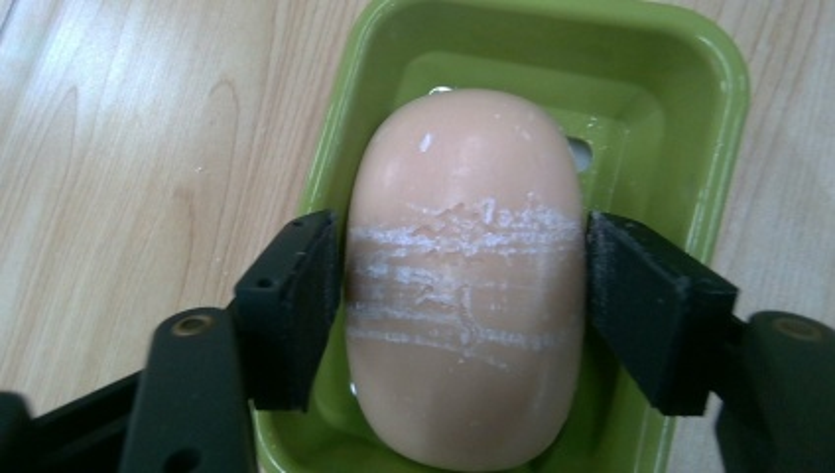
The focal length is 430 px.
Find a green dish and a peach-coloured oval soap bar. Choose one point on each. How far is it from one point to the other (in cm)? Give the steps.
Green dish: at (627, 66), depth ≈ 11.4 cm
Peach-coloured oval soap bar: at (465, 290), depth ≈ 8.2 cm
Difference in the image plane ≈ 7.3 cm
Depth difference = 11.4 − 8.2 = 3.2 cm
Total distance = √(difference in the image plane² + depth difference²) = √(7.3² + 3.2²) = 8.0 cm
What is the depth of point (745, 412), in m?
0.060
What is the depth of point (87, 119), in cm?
16.4
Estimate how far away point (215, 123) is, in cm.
15.4
